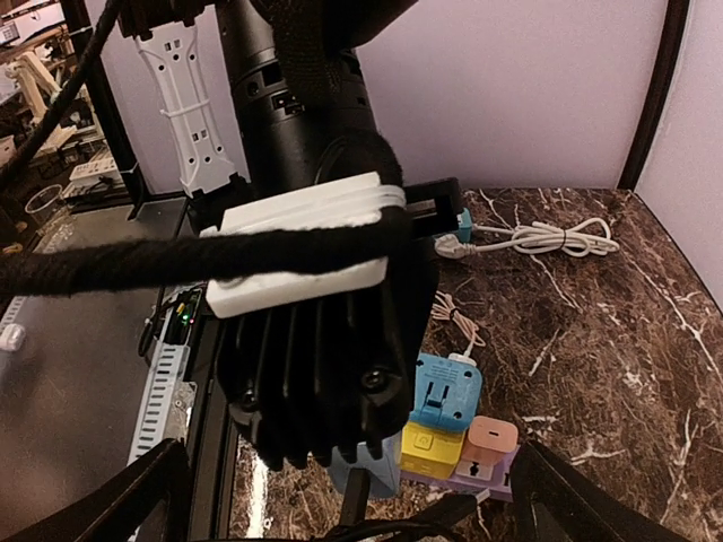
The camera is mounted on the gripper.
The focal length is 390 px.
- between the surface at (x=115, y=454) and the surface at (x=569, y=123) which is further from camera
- the surface at (x=569, y=123)
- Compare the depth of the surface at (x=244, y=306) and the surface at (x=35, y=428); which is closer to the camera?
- the surface at (x=244, y=306)
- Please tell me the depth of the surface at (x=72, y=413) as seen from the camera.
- 14.9 inches
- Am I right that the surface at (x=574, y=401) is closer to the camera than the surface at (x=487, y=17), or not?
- yep
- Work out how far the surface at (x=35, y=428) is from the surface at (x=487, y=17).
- 34.2 inches
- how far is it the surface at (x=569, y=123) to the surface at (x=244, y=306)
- 29.2 inches
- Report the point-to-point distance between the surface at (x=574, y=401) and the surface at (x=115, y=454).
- 20.3 inches
